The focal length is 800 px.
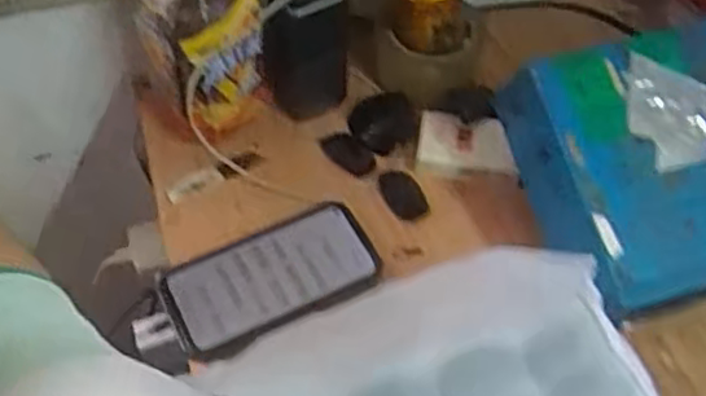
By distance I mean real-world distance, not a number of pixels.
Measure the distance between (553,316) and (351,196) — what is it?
24.1cm

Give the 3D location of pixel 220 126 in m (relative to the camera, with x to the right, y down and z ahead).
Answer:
(-0.112, -0.061, 0.681)

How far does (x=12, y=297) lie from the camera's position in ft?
0.85

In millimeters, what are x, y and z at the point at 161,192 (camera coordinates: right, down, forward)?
(-163, -5, 686)

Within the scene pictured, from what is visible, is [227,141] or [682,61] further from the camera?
[227,141]

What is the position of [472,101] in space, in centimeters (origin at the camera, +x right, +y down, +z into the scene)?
(10.3, -8.3, 68.8)

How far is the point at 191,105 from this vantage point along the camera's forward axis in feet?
2.12

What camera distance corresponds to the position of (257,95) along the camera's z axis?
68.6 centimetres

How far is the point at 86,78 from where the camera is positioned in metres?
0.74

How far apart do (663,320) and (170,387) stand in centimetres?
47.2

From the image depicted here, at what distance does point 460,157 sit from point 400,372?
25.8 centimetres

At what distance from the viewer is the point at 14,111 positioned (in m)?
0.75

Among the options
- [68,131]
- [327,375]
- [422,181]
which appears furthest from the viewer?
[68,131]

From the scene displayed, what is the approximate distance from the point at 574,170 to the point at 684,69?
123 millimetres

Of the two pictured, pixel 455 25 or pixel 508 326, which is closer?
pixel 508 326

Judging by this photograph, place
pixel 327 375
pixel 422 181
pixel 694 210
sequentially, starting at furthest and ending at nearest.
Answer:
pixel 422 181 > pixel 694 210 > pixel 327 375

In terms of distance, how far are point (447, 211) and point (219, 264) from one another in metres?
0.19

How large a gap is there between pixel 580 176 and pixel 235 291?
273 mm

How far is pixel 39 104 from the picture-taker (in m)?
0.75

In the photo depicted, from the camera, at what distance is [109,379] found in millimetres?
228

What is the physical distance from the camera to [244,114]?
69.0cm

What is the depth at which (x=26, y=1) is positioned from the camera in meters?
0.65

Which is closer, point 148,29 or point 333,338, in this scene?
point 333,338
